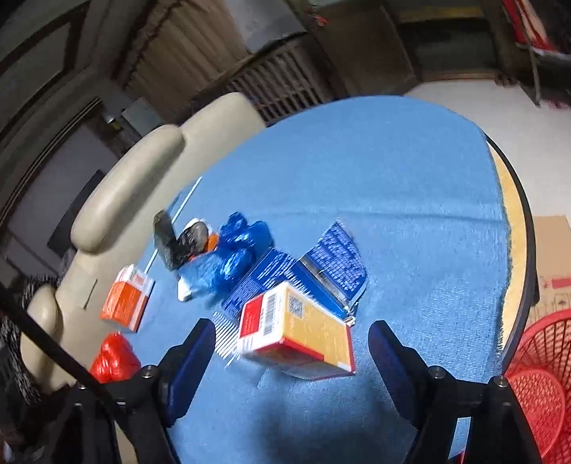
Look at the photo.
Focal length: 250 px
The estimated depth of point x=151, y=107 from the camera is 360.9 cm.
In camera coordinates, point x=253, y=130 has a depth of 100.8 cm.
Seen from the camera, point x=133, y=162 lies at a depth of 67.3 cm.
